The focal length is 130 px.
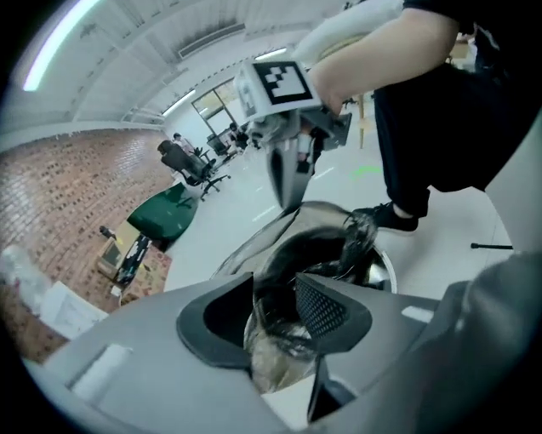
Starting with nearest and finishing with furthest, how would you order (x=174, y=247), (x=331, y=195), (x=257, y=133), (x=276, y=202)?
(x=257, y=133), (x=331, y=195), (x=276, y=202), (x=174, y=247)

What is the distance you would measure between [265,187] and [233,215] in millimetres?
412

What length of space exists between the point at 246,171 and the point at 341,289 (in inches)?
84.58

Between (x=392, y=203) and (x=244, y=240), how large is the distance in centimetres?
81.7

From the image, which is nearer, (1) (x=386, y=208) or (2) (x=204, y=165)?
(1) (x=386, y=208)

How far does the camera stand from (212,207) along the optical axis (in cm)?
168.4

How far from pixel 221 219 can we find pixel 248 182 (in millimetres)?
628

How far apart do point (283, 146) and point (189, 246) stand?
58.47 inches

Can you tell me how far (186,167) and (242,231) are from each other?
1.579 m

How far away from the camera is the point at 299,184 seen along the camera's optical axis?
5.66 inches

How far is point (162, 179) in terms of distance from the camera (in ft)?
7.729

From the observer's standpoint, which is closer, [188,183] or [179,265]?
[179,265]

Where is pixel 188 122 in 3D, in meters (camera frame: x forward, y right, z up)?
(3.294, -2.818, 3.194)

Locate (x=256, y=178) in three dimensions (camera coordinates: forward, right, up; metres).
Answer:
(1.561, -0.182, 0.486)

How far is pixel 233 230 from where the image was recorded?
1.015 meters

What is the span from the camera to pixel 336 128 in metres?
0.152

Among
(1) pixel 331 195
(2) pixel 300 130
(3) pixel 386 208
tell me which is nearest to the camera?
(2) pixel 300 130

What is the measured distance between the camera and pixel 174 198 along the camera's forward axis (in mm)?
1604

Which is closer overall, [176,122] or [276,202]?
[276,202]

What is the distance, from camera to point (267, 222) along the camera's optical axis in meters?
0.862

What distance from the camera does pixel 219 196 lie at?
1860mm

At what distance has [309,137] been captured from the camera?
0.126m

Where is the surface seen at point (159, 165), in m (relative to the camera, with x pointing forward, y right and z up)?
(2.447, -2.749, 1.243)
